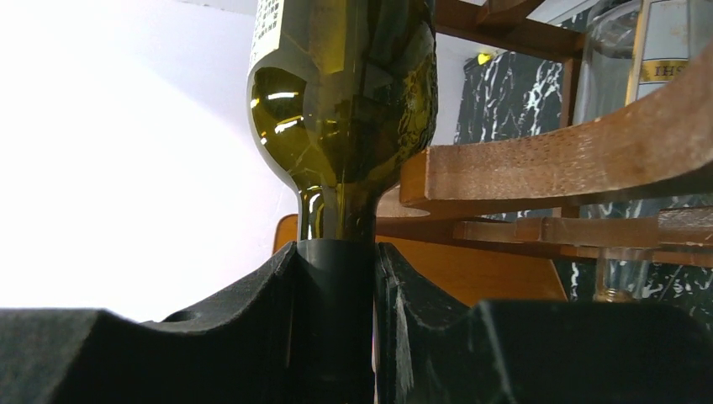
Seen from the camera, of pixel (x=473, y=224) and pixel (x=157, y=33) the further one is pixel (x=157, y=33).
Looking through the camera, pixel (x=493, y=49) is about 620 millimeters away.
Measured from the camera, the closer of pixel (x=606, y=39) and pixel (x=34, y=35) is pixel (x=606, y=39).
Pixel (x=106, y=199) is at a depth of 687 millimeters.
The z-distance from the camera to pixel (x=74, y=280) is 694 millimeters.
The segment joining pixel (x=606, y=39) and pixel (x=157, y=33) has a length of 712 millimeters.
